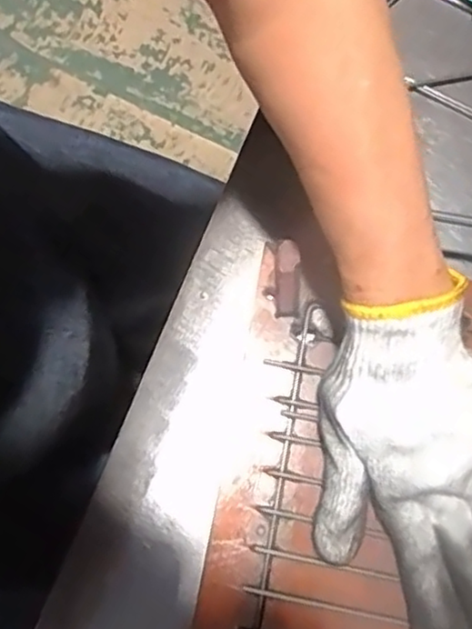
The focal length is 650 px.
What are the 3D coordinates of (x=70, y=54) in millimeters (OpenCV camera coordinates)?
(-323, -506, 1228)

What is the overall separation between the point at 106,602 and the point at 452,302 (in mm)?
243

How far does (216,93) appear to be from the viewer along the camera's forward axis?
1.234 meters

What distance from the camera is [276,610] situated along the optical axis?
350 millimetres

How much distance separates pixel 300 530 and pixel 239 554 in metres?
0.035

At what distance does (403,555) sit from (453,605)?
31 millimetres

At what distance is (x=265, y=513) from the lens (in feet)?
1.187

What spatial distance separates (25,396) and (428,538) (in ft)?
0.845

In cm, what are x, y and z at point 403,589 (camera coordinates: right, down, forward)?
(8.5, 13.9, 34.5)

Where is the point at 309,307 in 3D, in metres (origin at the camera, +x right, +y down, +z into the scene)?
(0.043, -0.005, 0.393)

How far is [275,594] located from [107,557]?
3.72 inches

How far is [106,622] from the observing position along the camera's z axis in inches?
14.12

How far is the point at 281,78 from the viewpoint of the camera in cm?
27.3

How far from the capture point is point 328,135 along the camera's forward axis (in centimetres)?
28.1

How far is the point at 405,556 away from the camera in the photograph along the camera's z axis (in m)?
0.345

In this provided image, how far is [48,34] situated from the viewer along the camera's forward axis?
4.034ft

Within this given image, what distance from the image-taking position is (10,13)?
4.042 feet
